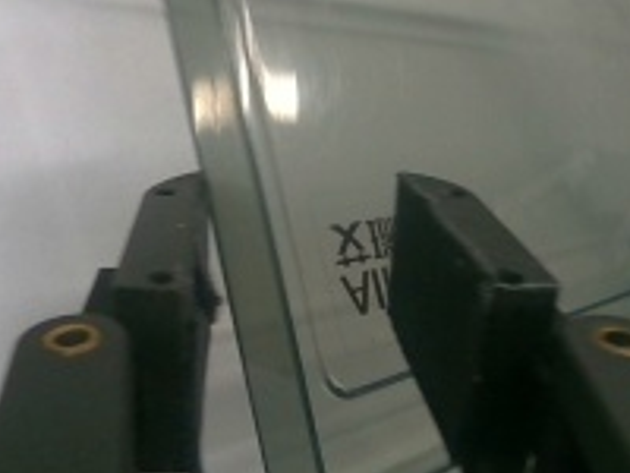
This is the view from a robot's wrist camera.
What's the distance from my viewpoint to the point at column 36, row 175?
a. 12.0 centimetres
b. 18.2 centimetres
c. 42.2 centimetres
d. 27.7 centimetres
a. 12.0 centimetres
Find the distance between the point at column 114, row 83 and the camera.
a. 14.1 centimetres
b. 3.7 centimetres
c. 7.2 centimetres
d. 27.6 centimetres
a. 14.1 centimetres
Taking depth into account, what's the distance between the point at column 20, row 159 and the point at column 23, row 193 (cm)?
0.7 centimetres
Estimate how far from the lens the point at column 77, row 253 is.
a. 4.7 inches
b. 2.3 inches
a. 4.7 inches
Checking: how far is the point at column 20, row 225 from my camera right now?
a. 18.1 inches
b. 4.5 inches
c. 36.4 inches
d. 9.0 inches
b. 4.5 inches
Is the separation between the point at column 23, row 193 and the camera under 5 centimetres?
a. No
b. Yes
a. No
